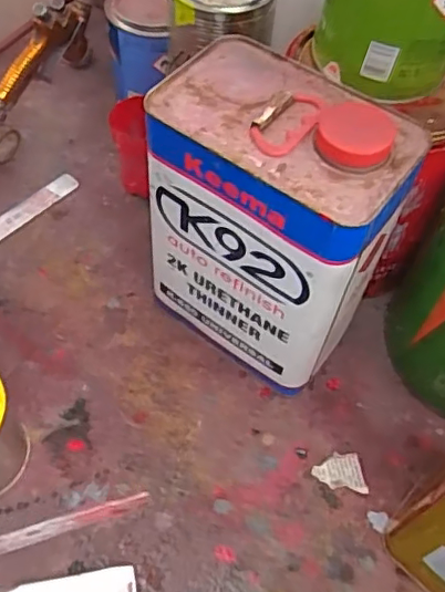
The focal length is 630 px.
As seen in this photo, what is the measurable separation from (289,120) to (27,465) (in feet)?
1.137

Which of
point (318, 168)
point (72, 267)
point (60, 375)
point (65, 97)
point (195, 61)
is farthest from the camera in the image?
point (65, 97)

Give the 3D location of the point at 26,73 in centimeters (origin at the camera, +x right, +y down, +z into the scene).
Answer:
(-21.7, -24.6, 66.7)

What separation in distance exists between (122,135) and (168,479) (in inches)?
12.29

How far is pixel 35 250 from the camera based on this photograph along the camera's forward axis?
63.4 cm

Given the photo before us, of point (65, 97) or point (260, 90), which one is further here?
point (65, 97)

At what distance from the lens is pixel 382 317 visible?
0.631 m

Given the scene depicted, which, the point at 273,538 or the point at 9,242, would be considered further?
the point at 9,242

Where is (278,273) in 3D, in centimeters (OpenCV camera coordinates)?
(3.7, -1.6, 43.4)

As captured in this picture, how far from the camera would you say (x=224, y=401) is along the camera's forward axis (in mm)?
565

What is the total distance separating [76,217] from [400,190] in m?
0.377

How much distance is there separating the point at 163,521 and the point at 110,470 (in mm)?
58

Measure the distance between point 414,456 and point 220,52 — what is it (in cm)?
36.7

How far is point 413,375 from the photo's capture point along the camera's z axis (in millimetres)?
572

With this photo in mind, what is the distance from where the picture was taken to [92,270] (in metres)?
0.627

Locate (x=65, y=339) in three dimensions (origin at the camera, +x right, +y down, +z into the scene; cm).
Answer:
(-14.6, 3.9, 58.9)

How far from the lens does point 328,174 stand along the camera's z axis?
382mm

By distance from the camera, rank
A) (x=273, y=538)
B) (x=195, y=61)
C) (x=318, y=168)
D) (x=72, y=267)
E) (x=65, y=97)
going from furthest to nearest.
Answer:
(x=65, y=97), (x=72, y=267), (x=273, y=538), (x=195, y=61), (x=318, y=168)

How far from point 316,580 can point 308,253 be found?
0.261m

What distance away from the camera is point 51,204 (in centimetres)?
66.6

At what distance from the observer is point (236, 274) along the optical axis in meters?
0.471

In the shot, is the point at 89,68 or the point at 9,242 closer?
the point at 9,242

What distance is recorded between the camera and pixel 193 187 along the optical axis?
1.396 feet
